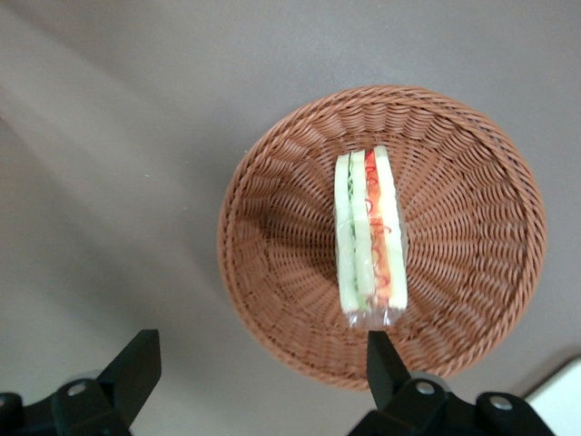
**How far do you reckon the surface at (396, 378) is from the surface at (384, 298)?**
145 mm

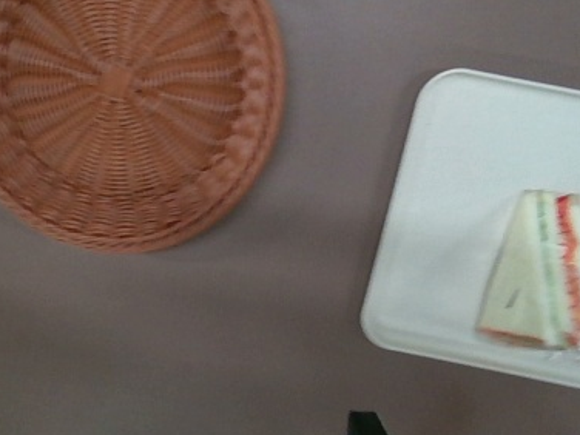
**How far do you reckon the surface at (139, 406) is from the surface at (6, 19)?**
402 mm

